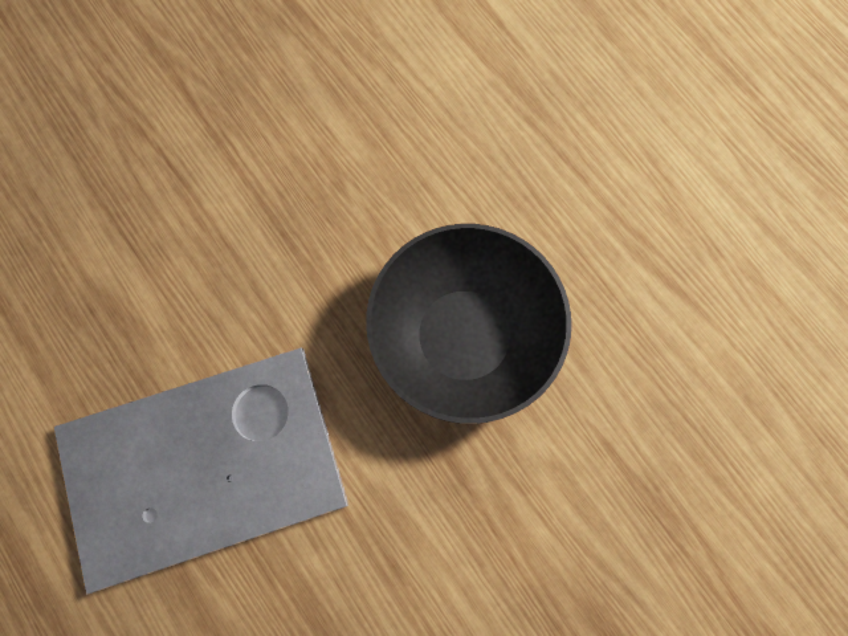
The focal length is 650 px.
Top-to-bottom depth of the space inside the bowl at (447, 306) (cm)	4.1
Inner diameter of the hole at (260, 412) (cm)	3.4
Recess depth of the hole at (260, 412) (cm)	0.7
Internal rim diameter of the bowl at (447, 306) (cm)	11.0
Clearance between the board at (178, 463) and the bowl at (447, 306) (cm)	4.8
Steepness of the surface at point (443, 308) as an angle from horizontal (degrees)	0
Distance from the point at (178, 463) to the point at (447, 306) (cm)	18.7
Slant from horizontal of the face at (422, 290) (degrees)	39
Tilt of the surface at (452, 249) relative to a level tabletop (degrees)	60
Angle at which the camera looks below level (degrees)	77
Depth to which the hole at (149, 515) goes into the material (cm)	0.4
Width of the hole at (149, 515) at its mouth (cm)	0.8
